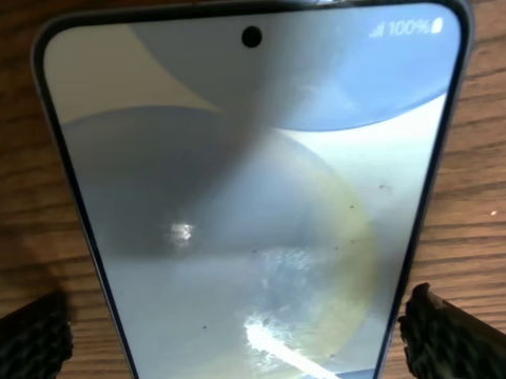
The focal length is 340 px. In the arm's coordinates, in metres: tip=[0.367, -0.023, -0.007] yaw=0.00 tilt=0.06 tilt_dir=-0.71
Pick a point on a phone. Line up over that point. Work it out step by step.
Phone: at (250, 116)
Going straight down, the gripper lands at: (222, 304)
Offset right in the image ≈ 0.006 m
Offset up in the image ≈ 0.054 m
Image right, in the arm's axes = (cos(yaw), sin(yaw)) = (cos(0.00), sin(0.00)) = (1.000, 0.000)
Image up, in the arm's axes = (-sin(yaw), cos(yaw)) = (0.000, 1.000)
Move = offset right × image right + offset up × image up = 0.006 × (1.000, 0.000) + 0.054 × (0.000, 1.000) = (0.006, 0.054) m
Goal = tip + move = (0.367, -0.023) + (0.006, 0.054) = (0.373, 0.031) m
Distance to move = √(0.006² + 0.054²) = 0.054 m
Lined up before moving (within 0.02 m)? 0.054 ≥ 0.02, so no
